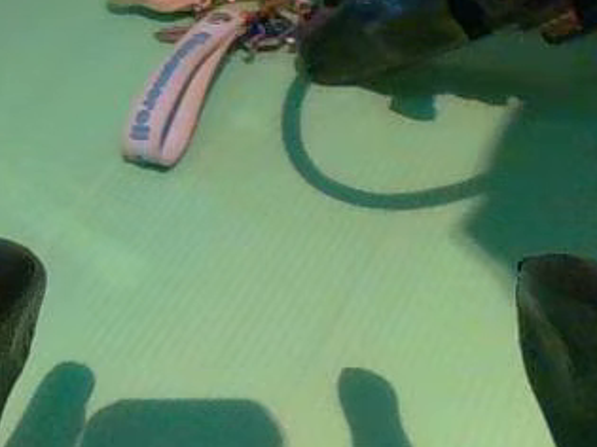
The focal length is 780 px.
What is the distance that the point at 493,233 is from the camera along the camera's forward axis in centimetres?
21.0

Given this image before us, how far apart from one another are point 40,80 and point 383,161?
10.8 cm

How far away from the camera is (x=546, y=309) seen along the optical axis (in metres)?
0.097

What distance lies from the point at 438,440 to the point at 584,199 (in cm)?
8.2

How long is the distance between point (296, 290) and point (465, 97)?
84 millimetres

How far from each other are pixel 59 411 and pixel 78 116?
92 mm

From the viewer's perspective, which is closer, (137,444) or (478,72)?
(137,444)

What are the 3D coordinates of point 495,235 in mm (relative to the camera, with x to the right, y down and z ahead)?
(51, 3, 209)

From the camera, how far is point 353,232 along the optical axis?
0.679 feet

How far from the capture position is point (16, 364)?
0.094 meters

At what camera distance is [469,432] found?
0.584 ft

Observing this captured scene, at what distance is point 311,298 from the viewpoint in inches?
7.67

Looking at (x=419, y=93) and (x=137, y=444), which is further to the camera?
(x=419, y=93)

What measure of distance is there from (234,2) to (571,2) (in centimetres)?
10.7

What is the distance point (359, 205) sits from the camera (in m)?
0.212

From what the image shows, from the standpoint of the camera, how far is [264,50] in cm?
24.4

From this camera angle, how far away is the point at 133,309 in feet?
0.622

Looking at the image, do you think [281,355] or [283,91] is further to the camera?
[283,91]

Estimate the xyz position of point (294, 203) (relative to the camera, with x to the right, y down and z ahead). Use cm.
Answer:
(-0.2, -0.5, 21.1)

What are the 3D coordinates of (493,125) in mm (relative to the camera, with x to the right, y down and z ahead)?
(56, -28, 230)

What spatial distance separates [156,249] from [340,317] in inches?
1.99
